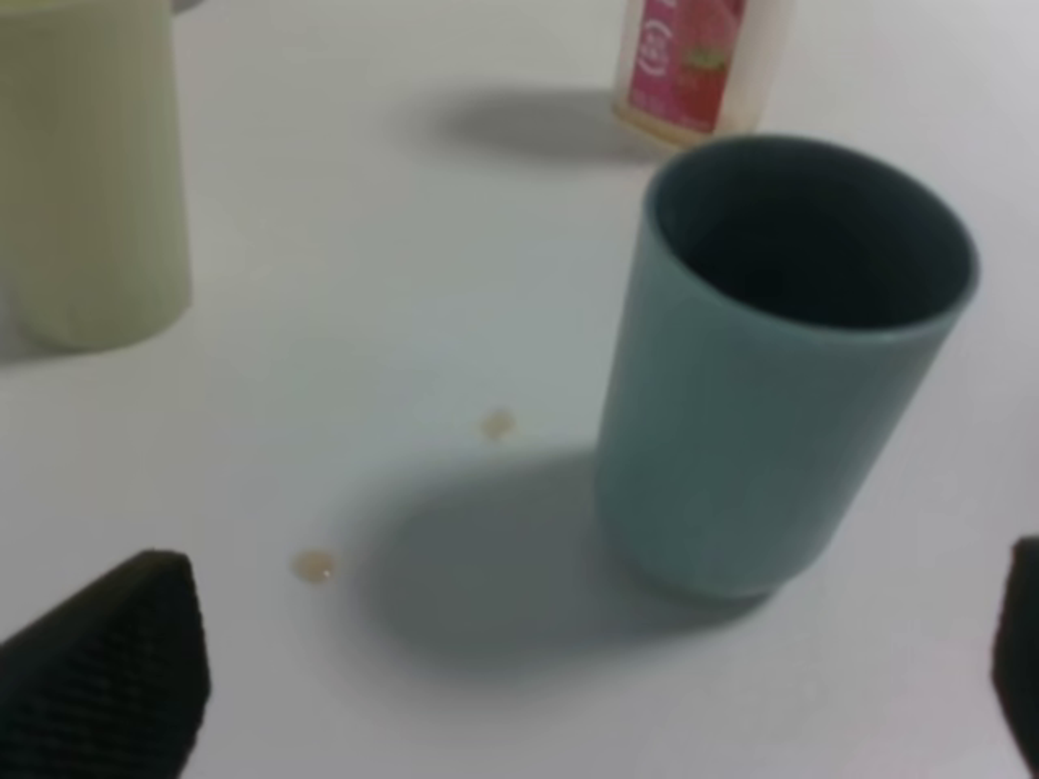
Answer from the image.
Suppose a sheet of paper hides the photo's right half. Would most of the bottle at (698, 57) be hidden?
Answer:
yes
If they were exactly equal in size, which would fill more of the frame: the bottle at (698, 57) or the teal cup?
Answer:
the teal cup
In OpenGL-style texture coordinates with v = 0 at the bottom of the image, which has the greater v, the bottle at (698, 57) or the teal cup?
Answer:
the bottle
